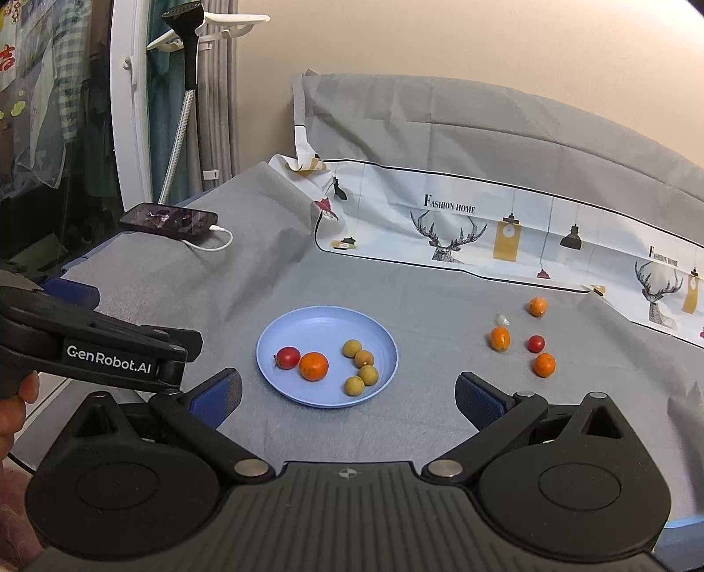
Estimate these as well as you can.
Input: In this wrist-camera shot, is the orange at (313, 364) to the right or the left of the black phone at (179, 223)? Format: JSON
Output: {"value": "right"}
Input: Consider the black phone at (179, 223). Is the red tomato at (287, 358) to its right or its left in the image? Format: JSON
Output: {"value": "right"}
Input: If the light blue plate at (313, 328) were picked up and set down at the black phone at (179, 223), which way would it have moved across the image: left or right? Format: JSON
Output: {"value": "left"}
Input: The orange at (313, 364) narrower than 6 cm? Format: JSON
Output: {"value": true}
Input: relative to the black phone at (179, 223), is the light blue plate at (313, 328) down or up in the photo
Format: JSON
Output: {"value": "down"}
